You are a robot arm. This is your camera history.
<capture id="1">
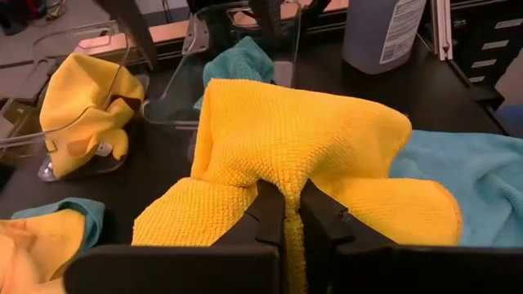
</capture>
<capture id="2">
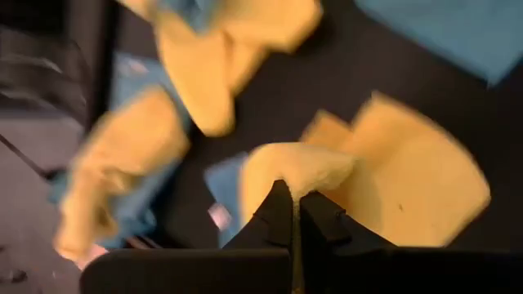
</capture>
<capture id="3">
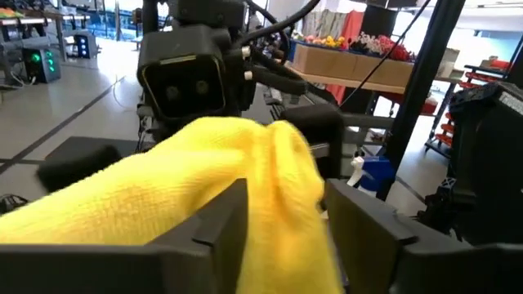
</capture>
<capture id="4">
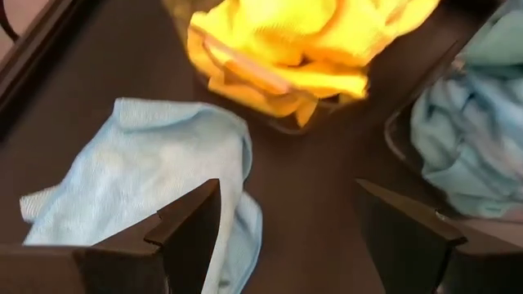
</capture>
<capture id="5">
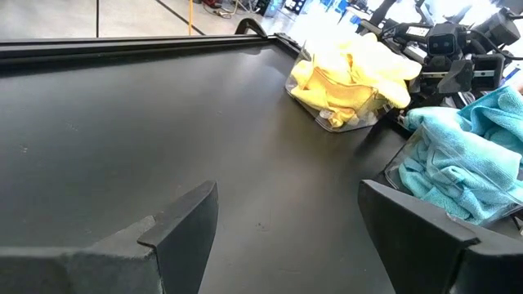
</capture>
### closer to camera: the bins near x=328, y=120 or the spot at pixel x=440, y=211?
spot at pixel x=440, y=211

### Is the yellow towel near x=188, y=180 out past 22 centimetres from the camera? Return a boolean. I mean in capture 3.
false

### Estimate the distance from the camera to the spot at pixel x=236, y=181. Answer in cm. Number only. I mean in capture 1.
10.8

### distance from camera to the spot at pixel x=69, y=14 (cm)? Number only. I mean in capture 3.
479.7

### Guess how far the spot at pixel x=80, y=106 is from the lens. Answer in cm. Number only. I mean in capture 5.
27.1

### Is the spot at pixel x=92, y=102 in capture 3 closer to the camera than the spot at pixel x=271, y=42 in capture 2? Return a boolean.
false

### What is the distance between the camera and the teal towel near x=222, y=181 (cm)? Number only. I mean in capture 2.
31.3

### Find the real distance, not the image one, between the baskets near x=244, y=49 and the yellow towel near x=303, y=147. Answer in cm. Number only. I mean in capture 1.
30.2

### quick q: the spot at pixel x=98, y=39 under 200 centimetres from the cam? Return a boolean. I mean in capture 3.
false

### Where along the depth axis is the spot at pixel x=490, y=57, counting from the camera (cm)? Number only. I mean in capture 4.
21.7

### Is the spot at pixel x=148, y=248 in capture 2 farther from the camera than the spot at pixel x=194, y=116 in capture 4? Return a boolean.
true

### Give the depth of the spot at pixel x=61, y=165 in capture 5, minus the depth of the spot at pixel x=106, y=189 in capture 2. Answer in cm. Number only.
-13.9

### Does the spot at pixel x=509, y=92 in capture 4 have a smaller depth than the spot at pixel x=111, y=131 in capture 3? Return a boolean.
true

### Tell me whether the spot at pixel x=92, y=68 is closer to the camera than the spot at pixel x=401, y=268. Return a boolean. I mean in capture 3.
false

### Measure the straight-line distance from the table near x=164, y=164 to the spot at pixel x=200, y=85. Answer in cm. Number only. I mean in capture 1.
14.5

